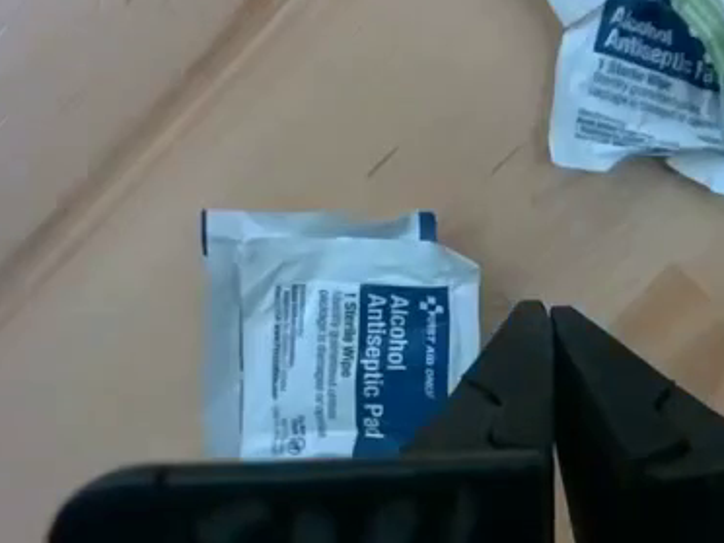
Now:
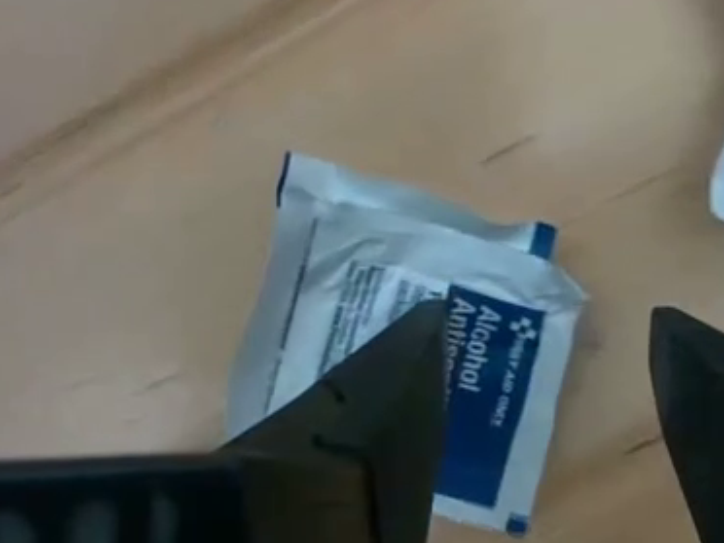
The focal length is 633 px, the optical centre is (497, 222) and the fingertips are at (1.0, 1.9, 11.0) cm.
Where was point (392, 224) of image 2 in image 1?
[299, 246]
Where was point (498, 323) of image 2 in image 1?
[408, 307]
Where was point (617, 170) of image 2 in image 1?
[481, 150]
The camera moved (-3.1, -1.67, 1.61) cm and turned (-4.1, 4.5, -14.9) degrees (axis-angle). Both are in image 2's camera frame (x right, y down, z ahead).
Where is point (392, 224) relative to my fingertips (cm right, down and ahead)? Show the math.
Same point in image 1: (299, 246)
Lens distortion: small
Without the rotation = (299, 246) rotated by (4.1, -4.5, 14.9) degrees = (249, 141)
Shift in x = 249 - 392 = -143 px
Pixels from centre = 249 - 497 = -248 px
Depth = (focal length × move right - pixels from centre × move ahead) / shift = (633 × (-3.1) - (-248) × 1.61) / (-143) = (-1962.3 - (-399.28)) / (-143) = -1563.02 / (-143) = 10.9 cm
Right of the camera = (x - centre x) × depth / focal length = (392 - 497) × 10.9 / 633 = -1.8 cm
Down from the camera = (y - centre y) × depth / focal length = (224 - 222) × 10.9 / 633 = 0.0 cm
Offset = (right, down, depth) - fingertips = (-1.8, 0.0, 10.9) - (1.0, 1.9, 11.0) = (-2.8, -1.9, -0.1) cm
Between the fingers? maybe
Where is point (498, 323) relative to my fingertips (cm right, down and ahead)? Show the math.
Same point in image 1: (408, 307)
Lens distortion: small
Without the rotation = (408, 307) rotated by (4.1, -4.5, 14.9) degrees = (345, 230)
Shift in x = 345 - 498 = -153 px
Pixels from centre = 345 - 497 = -152 px
Depth = (focal length × move right - pixels from centre × move ahead) / shift = (633 × (-3.1) - (-152) × 1.61) / (-153) = (-1962.3 - (-244.72)) / (-153) = -1717.58 / (-153) = 11.2 cm
Right of the camera = (x - centre x) × depth / focal length = (498 - 497) × 11.2 / 633 = 0.0 cm
Down from the camera = (y - centre y) × depth / focal length = (323 - 222) × 11.2 / 633 = 1.8 cm
Offset = (right, down, depth) - fingertips = (0.0, 1.8, 11.2) - (1.0, 1.9, 11.0) = (-1.0, -0.1, 0.2) cm
Between the fingers? yes
